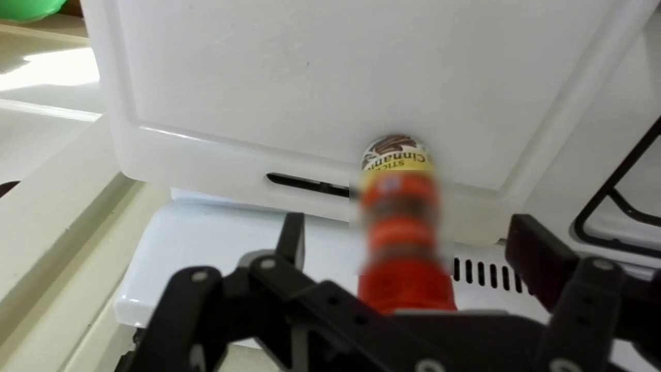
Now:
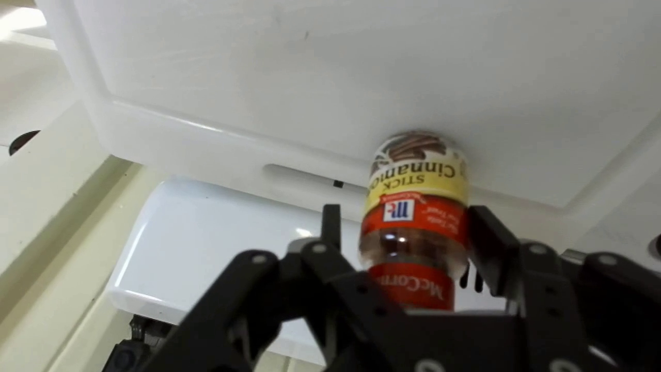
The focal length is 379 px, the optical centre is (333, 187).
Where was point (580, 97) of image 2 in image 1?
[498, 102]
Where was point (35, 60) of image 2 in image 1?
[2, 117]
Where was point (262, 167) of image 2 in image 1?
[263, 176]
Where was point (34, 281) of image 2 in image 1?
[27, 312]
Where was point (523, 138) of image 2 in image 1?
[464, 136]
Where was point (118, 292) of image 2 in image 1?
[125, 304]
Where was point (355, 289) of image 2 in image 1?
on the gripper
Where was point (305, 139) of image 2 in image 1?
[302, 148]
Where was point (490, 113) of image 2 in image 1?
[440, 118]
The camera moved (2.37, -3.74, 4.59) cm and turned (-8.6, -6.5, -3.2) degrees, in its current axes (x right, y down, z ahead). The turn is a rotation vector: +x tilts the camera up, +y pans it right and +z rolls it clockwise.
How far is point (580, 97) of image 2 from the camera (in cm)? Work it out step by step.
In image 1: (498, 102)
Lens distortion: small
Without the rotation = (498, 102) rotated by (8.6, 6.5, 3.2) degrees = (568, 44)
Shift in y = 44 - 97 = -53 px
Pixels from centre = 44 - 187 = -143 px
Depth = (focal length * move down - pixels from centre * move ahead) / shift = (379 * (-3.74) - (-143) * 4.59) / (-53) = (-1417.46 - (-656.37)) / (-53) = -761.09 / (-53) = 14.4 cm
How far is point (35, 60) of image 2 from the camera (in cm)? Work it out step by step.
In image 1: (2, 117)
Lens distortion: small
Without the rotation = (2, 117) rotated by (8.6, 6.5, 3.2) degrees = (65, 48)
Shift in x = 65 - 35 = 30 px
Pixels from centre = 65 - 333 = -268 px
Depth = (focal length * move right - pixels from centre * move ahead) / shift = (379 * 2.37 - (-268) * 4.59) / 30 = (898.23 - (-1230.12)) / 30 = 2128.35 / 30 = 70.9 cm
